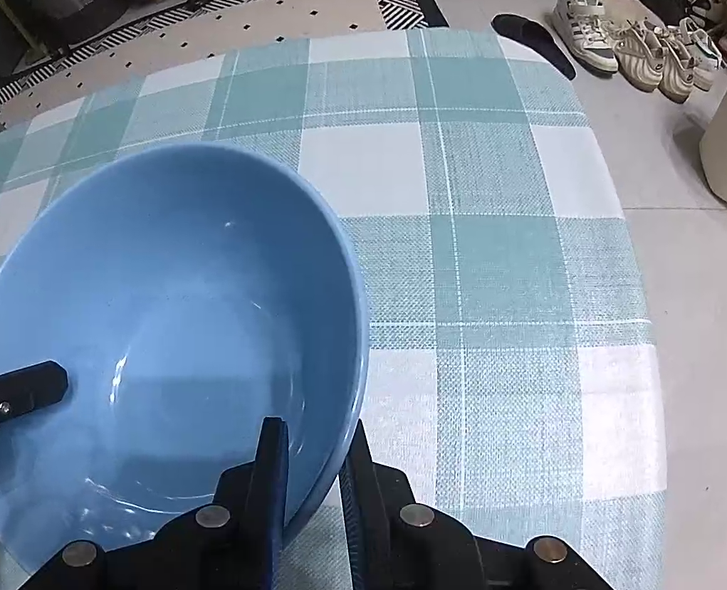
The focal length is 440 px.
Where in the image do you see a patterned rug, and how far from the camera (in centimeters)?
(289, 3), 108.7 centimeters

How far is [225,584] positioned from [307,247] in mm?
115

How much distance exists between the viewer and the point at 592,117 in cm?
83.1

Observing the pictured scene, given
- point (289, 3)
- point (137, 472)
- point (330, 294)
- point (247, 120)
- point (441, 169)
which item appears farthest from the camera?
point (289, 3)

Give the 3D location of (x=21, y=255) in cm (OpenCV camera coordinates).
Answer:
(-15.1, -2.1, 15.2)

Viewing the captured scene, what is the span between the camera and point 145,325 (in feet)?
0.624

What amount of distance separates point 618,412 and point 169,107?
37.2cm

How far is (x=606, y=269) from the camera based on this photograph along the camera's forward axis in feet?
0.726

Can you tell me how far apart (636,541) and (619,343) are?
0.105m

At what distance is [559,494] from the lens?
0.590ft

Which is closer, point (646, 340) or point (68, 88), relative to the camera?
point (646, 340)

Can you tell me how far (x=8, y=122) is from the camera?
1105 mm

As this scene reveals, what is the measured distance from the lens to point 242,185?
165 mm

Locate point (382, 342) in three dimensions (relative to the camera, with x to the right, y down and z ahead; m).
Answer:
(0.009, 0.024, 0.217)

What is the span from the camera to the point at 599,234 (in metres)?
0.230

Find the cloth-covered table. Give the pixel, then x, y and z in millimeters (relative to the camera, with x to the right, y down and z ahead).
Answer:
(503, 260), at (76, -19, 229)

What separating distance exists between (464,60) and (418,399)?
25.0 centimetres

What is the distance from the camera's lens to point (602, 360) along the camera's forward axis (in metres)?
0.203

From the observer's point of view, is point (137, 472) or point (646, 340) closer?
point (137, 472)
